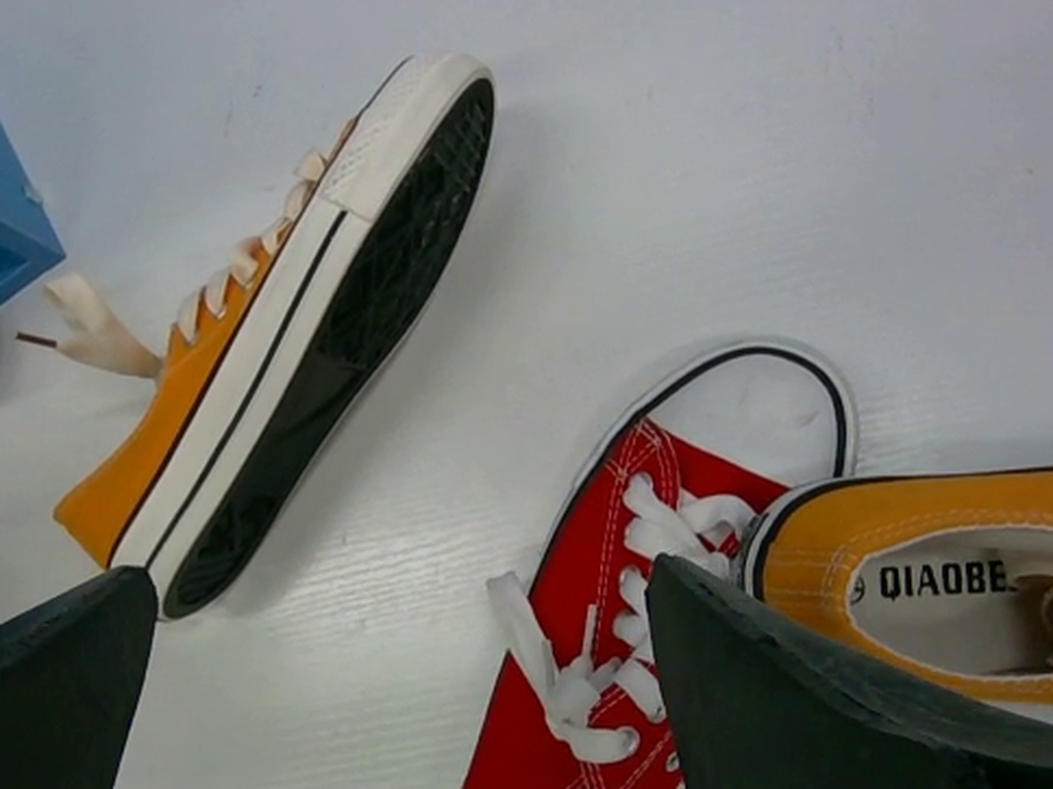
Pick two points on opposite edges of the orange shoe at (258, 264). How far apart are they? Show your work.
Physical size ≈ 21.6 cm
Opposite edges: (72, 533), (396, 67)
Size in the image = sqrt((396 - 72)^2 + (533 - 67)^2) = 568 px
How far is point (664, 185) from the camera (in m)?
0.348
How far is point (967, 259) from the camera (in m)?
0.316
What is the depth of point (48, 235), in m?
0.412
